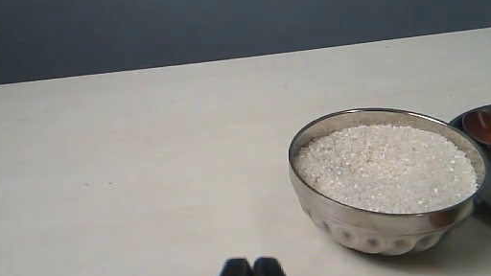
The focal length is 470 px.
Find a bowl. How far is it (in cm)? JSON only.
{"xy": [367, 232], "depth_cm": 29.3}
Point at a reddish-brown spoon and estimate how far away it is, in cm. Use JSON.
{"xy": [484, 126], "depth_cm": 45.0}
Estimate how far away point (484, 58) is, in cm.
60.4
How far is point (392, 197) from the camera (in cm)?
30.9
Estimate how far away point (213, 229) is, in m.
0.371
